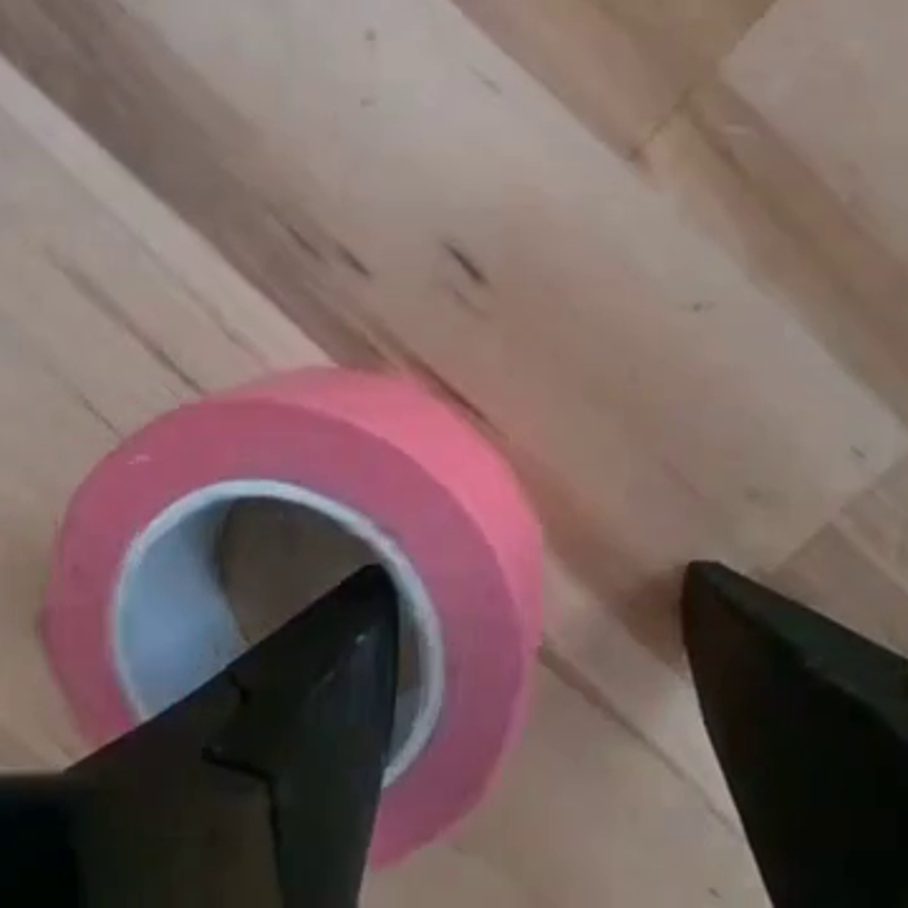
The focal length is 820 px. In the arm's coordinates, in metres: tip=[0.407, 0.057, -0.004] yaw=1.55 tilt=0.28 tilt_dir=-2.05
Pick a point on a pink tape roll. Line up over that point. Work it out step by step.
Pink tape roll: pixel (336, 437)
Spot straight below the gripper: (553, 592)
Error right in the image ≈ -0.020 m
Error up in the image ≈ 0.024 m
Image right, in the arm's axes = (cos(yaw), sin(yaw)) = (cos(1.55), sin(1.55)) = (0.021, 1.000)
Image up, in the arm's axes = (-sin(yaw), cos(yaw)) = (-1.000, 0.021)
Move = error right × image right + error up × image up = -0.020 × (0.021, 1.000) + 0.024 × (-1.000, 0.021) = (-0.024, -0.019) m
Goal = tip + move = (0.407, 0.057) + (-0.024, -0.019) = (0.383, 0.038) m
Distance to move = √((-0.024)² + (-0.019)²) = 0.031 m
Lined up before the move (within 0.02 m)? 0.031 ≥ 0.02, so no
